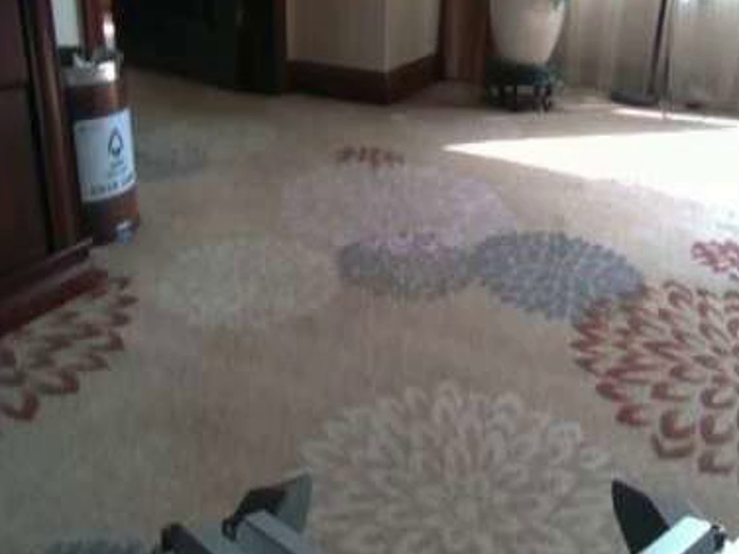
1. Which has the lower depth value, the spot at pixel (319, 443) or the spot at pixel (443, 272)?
The spot at pixel (319, 443) is in front.
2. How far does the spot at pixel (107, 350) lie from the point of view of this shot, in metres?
The spot at pixel (107, 350) sits about 1.02m away.
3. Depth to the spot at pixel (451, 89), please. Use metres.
Somewhere near 2.79m.
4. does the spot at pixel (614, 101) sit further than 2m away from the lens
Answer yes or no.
yes
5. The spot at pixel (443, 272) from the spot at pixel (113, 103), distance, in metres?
The distance is about 0.69m.
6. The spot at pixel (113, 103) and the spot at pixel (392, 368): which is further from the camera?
I think the spot at pixel (113, 103).
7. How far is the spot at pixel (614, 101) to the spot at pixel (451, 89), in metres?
Around 0.73m.
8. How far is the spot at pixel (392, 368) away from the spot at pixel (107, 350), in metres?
I get 0.44m.
